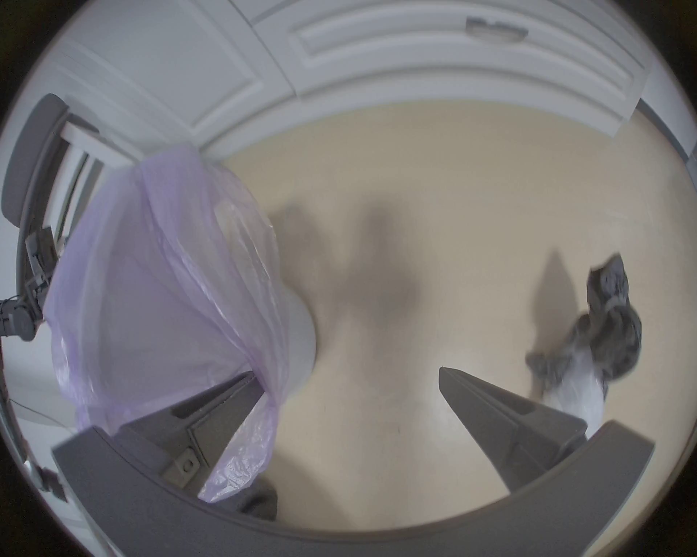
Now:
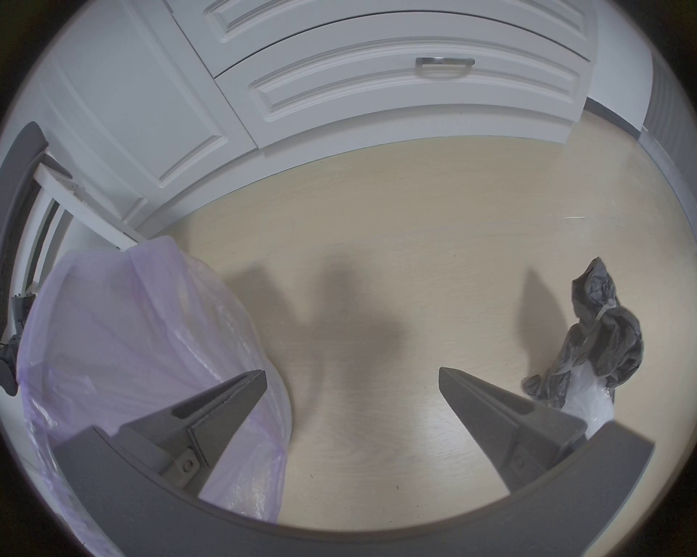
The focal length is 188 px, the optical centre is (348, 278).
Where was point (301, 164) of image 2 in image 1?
[340, 112]
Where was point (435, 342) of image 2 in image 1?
[455, 300]
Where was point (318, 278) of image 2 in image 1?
[352, 225]
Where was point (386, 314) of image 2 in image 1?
[413, 267]
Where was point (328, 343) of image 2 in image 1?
[356, 286]
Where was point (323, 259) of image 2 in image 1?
[358, 208]
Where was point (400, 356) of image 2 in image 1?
[420, 307]
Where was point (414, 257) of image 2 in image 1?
[447, 217]
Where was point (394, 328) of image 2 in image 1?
[419, 280]
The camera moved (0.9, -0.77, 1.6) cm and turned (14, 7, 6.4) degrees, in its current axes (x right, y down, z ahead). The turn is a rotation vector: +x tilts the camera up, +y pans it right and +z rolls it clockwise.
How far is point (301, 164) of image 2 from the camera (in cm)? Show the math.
Same point in image 1: (340, 112)
Lens distortion: too large to triangulate
Depth by eye ≈ 40.3 cm
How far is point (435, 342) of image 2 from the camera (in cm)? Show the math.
Same point in image 1: (455, 300)
Lens distortion: too large to triangulate
Depth by eye ≈ 19.4 cm
